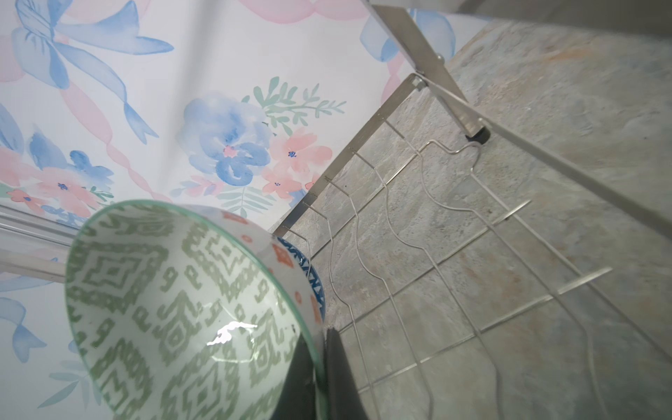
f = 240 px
(1) Is pixel [384, 195] less than 580 mm from the camera?
Options: No | Yes
Solution: Yes
(2) Compute the depth of pixel [295, 115] in camera coordinates.
Options: 336 mm | 717 mm
Solution: 336 mm
(3) Okay, pixel [385, 327] versus pixel [218, 74]: which one's closer to the camera?
Options: pixel [385, 327] | pixel [218, 74]
Solution: pixel [385, 327]
(4) Which is at less depth: pixel [424, 196] or pixel [150, 110]?
Options: pixel [150, 110] | pixel [424, 196]
Solution: pixel [424, 196]
(5) From the camera, how far is pixel [551, 132]?
Options: 75 mm | 111 mm | 163 mm
Solution: 163 mm
